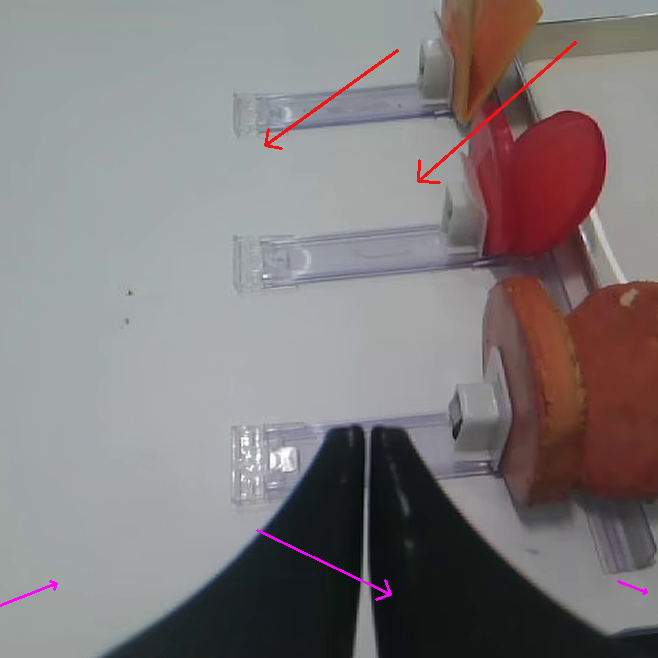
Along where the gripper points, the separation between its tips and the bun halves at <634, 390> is 0.146 m.
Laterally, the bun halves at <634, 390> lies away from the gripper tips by 0.115 m to the right.
